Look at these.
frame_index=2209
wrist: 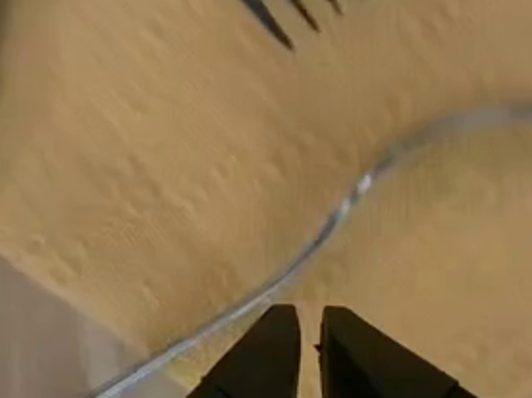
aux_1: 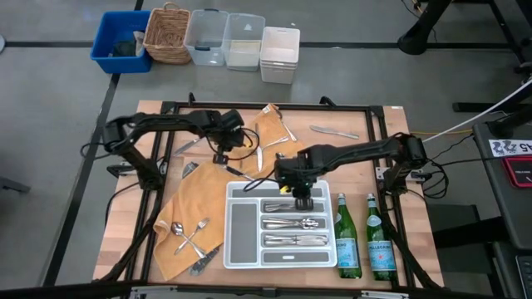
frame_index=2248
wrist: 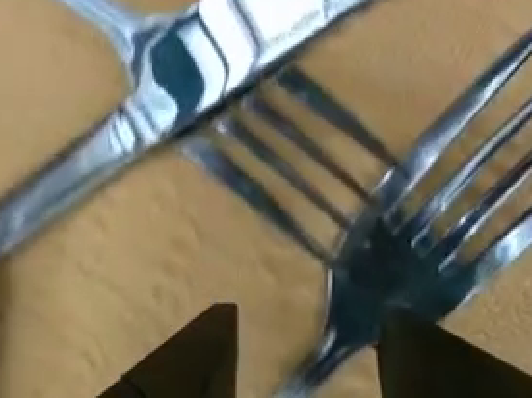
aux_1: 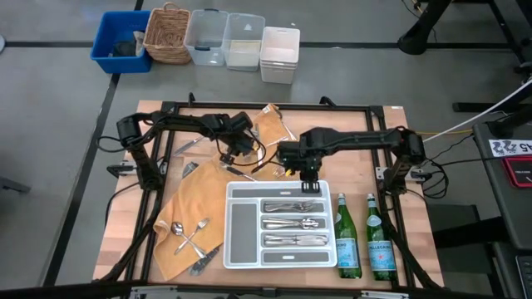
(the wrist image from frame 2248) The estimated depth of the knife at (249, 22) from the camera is 13.2 centimeters.
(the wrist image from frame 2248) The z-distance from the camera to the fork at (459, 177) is 12.3 centimeters.
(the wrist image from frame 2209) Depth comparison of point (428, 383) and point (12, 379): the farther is point (12, 379).
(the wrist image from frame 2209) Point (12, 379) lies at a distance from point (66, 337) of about 2.3 centimeters.
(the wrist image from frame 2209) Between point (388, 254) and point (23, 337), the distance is 10.7 centimeters.
